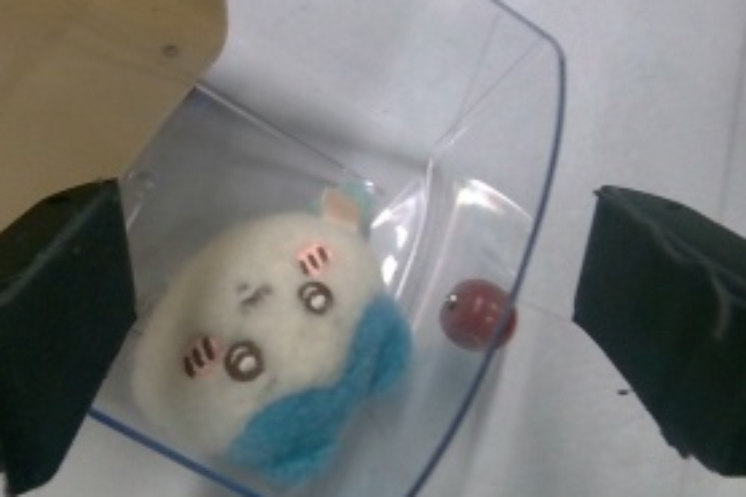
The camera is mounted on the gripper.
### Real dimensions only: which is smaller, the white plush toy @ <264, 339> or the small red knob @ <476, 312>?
The small red knob

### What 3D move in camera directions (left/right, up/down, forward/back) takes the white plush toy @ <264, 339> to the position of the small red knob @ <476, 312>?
Right by 4.8 cm; up by 0.5 cm; forward by 1.1 cm

